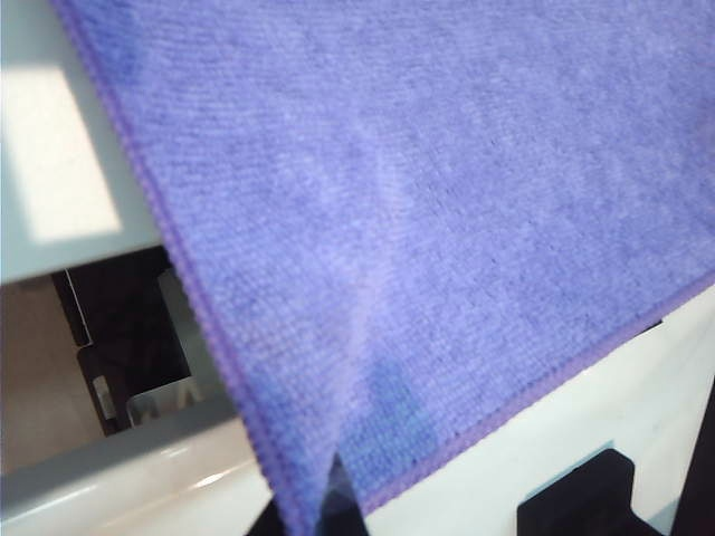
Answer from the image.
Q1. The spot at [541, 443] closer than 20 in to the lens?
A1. Yes

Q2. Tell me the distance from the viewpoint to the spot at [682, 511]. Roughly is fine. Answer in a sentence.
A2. Relative to the camera, the spot at [682, 511] sits at a depth of 17 in.

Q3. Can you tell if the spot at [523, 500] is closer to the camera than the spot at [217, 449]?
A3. No

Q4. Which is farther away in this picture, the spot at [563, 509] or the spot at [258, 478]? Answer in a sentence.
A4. Depth comparison of the spot at [563, 509] and the spot at [258, 478]: the farther is the spot at [563, 509].

